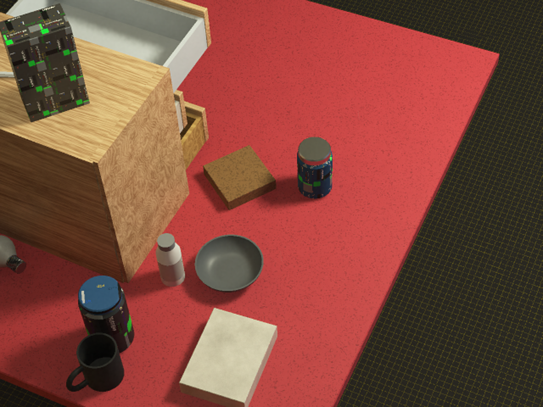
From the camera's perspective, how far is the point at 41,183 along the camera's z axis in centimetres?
184.7

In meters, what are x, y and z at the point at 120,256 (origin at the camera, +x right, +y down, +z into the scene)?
(-0.263, 0.092, 1.921)

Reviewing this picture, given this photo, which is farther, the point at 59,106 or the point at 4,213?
the point at 4,213

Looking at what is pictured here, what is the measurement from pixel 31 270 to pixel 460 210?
4.012 feet

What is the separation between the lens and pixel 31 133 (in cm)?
176.6

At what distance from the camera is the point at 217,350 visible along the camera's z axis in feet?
6.075

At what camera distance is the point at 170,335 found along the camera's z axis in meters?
1.914

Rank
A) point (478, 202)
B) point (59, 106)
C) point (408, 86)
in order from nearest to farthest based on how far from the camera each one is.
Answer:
point (59, 106)
point (408, 86)
point (478, 202)

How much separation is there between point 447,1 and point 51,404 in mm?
1670

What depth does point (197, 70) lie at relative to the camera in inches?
90.90

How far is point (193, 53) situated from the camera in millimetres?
1974

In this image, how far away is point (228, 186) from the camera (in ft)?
6.815

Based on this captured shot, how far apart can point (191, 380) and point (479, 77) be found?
2.951ft

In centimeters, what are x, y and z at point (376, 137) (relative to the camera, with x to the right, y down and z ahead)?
(20.6, -12.9, 217.4)

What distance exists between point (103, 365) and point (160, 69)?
0.495 m

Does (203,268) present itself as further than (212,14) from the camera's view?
No

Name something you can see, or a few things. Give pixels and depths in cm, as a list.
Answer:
- bottle [170, 260]: 191.5 cm
- box [228, 359]: 184.0 cm

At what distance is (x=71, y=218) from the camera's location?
1.891 m
